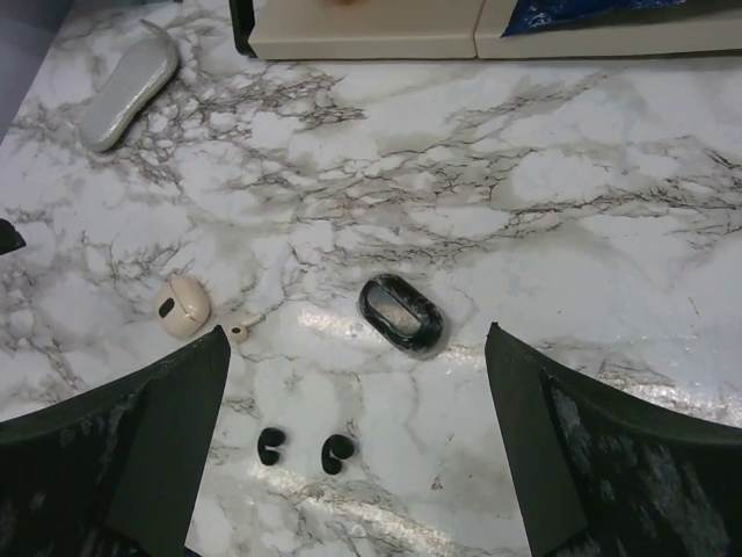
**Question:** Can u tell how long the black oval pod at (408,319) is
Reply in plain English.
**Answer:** About 6.5 cm.

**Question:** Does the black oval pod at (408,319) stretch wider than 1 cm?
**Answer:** yes

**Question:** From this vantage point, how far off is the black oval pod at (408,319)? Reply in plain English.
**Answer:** It's 30.6 cm away.

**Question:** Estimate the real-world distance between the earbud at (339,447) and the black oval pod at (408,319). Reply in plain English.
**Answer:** Just about 10.1 cm.

